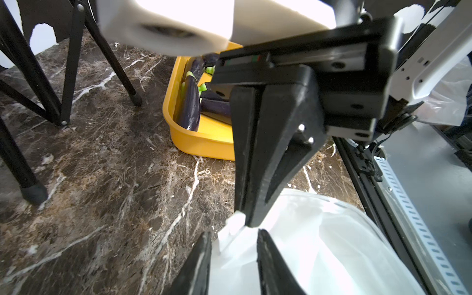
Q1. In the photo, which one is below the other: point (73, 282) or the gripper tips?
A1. Point (73, 282) appears below the gripper tips in the photo.

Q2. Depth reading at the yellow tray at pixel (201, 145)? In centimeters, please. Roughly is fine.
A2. Approx. 26 centimeters.

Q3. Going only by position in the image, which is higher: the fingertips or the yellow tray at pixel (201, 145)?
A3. In the image, the yellow tray at pixel (201, 145) appears higher than the fingertips.

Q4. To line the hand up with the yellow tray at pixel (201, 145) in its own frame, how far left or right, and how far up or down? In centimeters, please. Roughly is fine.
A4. You'd move 5 centimeters left and 3 centimeters down.

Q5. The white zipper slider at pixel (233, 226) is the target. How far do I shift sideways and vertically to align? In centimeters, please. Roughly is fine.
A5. Right 0 centimeters, up 1 centimeter.

